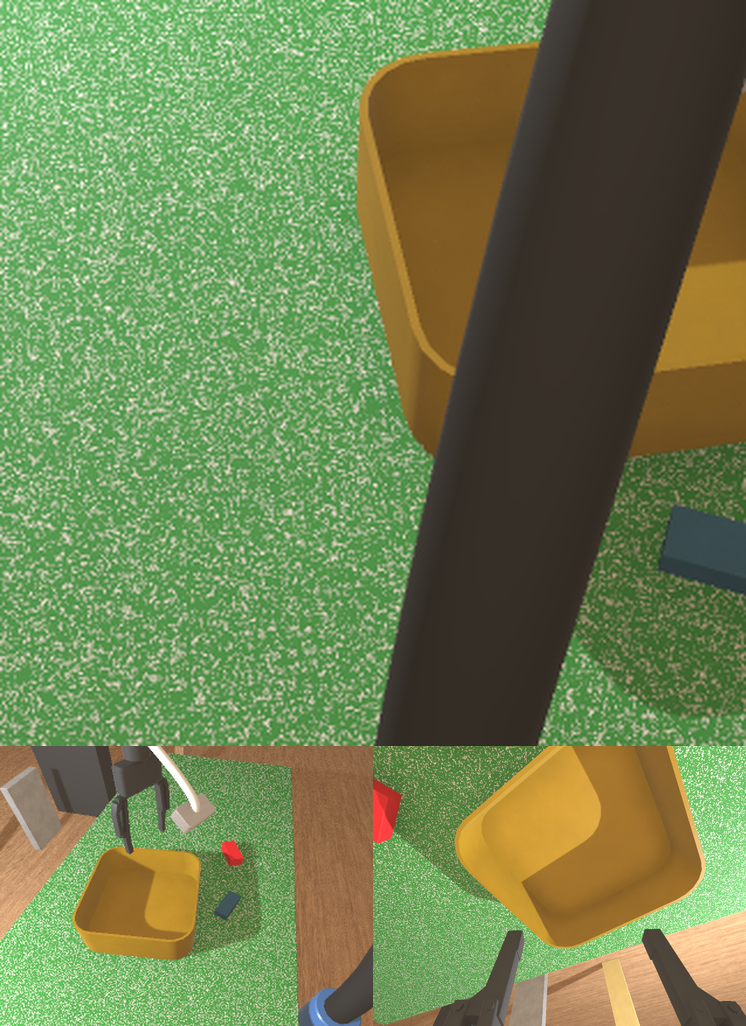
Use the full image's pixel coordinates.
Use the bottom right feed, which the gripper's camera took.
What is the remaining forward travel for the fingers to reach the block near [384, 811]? It's 0.194 meters.
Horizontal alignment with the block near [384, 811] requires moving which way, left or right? It's left for the block near [384, 811].
